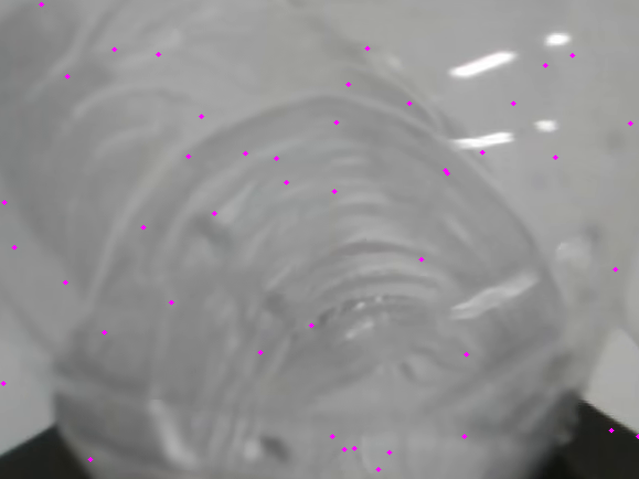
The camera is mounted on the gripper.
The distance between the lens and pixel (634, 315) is 48.3 cm.
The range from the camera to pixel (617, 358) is 46.7 cm.
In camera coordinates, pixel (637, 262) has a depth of 45.2 cm.
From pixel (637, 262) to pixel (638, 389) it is 10.9 cm.
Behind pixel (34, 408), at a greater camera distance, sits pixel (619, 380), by 22.9 cm.
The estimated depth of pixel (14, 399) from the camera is 22.0 cm.
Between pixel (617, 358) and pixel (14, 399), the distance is 45.1 cm.
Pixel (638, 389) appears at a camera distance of 45.9 cm.
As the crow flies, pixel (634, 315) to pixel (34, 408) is 47.2 cm.
